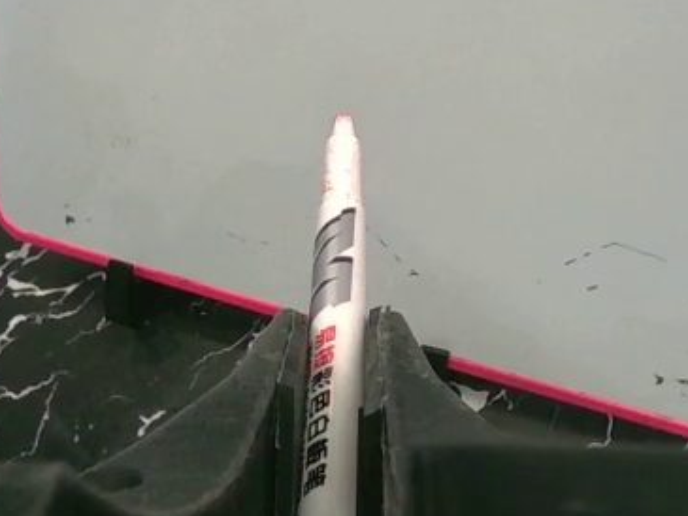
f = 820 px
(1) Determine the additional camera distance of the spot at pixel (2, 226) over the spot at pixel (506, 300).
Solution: approx. 0.093 m
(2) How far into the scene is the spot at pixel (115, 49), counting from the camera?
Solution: approx. 0.369 m
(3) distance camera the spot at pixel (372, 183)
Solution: approx. 0.344 m
